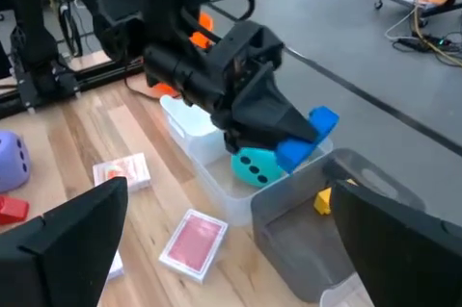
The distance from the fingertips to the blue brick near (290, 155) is 203 mm.
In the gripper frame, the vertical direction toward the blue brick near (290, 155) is down.
